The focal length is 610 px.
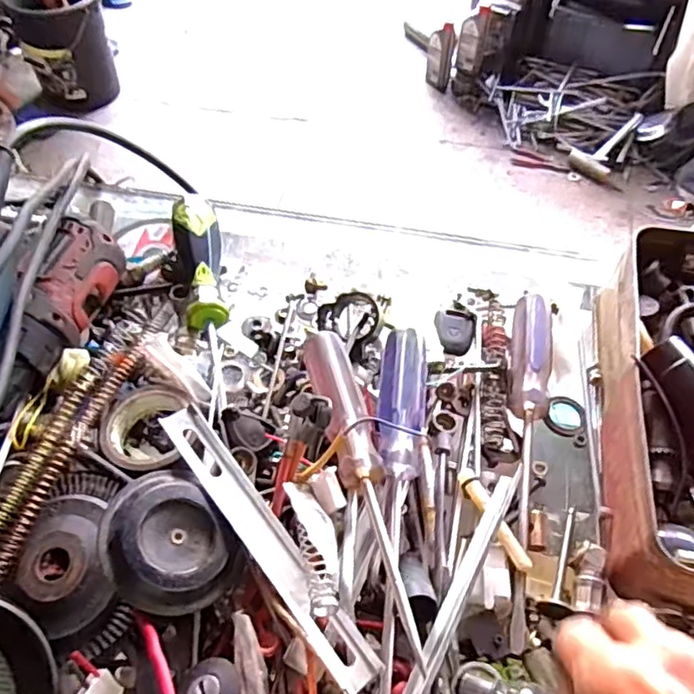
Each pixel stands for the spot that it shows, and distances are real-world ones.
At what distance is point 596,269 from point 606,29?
2229mm

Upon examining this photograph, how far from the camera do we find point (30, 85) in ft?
7.99

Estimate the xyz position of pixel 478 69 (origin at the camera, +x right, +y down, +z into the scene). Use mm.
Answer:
(487, -1013, 2386)

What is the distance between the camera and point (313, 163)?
2.20 m

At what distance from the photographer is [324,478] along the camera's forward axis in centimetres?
31.3

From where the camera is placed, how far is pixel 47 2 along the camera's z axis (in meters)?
2.08

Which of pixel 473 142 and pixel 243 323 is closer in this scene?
pixel 243 323

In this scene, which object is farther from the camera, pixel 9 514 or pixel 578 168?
pixel 578 168

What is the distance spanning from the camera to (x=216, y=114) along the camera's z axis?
2430 millimetres

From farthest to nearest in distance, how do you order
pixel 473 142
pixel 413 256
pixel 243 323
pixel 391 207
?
pixel 473 142 > pixel 391 207 > pixel 413 256 > pixel 243 323

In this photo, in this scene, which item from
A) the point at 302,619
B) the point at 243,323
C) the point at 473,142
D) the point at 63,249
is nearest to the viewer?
the point at 302,619

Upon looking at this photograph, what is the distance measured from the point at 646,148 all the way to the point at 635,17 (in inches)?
18.12

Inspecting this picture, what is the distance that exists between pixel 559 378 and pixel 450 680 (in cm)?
21.0

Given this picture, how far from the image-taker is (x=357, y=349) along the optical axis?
1.299 ft

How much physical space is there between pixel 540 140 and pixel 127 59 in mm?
1630

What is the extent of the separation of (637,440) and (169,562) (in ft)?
0.81

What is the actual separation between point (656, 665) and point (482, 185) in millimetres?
2063

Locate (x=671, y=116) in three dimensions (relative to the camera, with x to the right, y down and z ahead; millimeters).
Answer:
(1098, -768, 2158)

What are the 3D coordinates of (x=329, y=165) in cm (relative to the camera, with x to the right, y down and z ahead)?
(-5.8, -61.7, 219.8)

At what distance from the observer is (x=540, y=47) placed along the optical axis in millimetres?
2390

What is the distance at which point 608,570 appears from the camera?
33.0 cm

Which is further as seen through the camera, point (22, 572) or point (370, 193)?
point (370, 193)

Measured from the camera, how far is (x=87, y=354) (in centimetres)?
38.3
